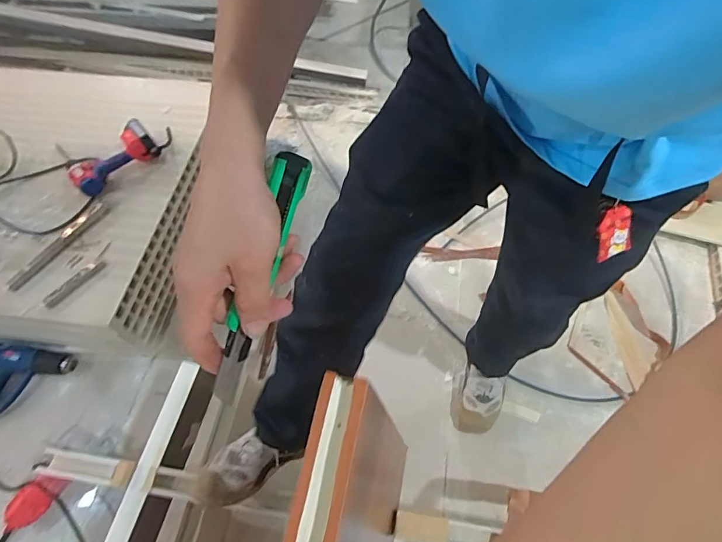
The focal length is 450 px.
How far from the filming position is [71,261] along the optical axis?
119.5 centimetres

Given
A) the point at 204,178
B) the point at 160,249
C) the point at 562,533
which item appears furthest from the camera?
the point at 160,249

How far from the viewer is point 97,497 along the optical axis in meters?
1.132

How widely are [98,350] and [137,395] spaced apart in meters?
0.179

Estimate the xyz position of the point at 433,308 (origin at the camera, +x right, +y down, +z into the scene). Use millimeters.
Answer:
(216, 106, 1299)

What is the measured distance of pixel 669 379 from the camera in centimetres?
21.2

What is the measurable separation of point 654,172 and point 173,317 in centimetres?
128.4

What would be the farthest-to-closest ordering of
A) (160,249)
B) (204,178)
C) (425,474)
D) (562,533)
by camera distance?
1. (160,249)
2. (425,474)
3. (204,178)
4. (562,533)

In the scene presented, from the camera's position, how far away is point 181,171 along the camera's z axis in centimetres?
131.2

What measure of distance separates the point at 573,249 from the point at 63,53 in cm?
224.4

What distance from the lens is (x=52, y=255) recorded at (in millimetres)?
1202

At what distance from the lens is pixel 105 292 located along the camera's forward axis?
1152 millimetres

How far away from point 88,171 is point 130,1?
946 mm

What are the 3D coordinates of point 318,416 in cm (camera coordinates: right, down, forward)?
(-3.5, 12.3, 39.8)

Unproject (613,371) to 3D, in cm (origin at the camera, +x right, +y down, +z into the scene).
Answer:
(66.9, 26.4, 115.2)

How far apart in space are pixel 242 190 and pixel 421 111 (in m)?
0.287

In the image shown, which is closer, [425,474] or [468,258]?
[425,474]

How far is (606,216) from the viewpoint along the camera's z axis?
48.2 cm

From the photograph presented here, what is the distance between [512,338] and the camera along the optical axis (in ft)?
2.684

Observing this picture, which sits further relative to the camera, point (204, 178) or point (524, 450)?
point (524, 450)

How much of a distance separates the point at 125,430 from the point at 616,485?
4.156 feet

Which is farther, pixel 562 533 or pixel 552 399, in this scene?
pixel 552 399

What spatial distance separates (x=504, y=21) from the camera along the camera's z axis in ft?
0.945
